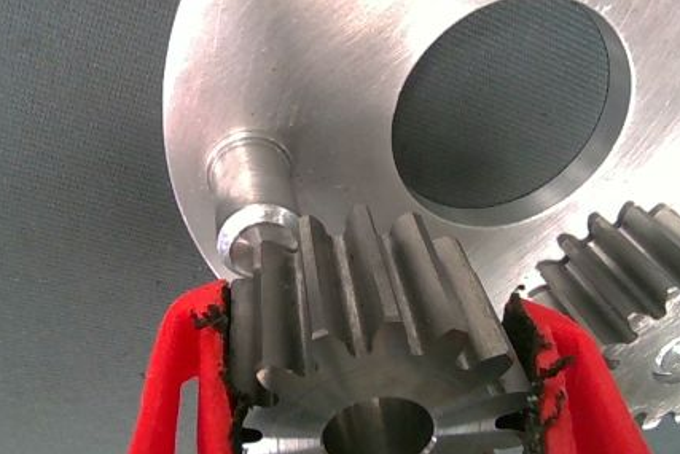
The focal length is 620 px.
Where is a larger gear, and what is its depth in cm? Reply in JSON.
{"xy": [370, 333], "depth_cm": 7.7}
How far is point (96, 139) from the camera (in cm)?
12.4
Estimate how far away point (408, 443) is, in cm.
8.6
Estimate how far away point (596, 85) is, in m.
0.134
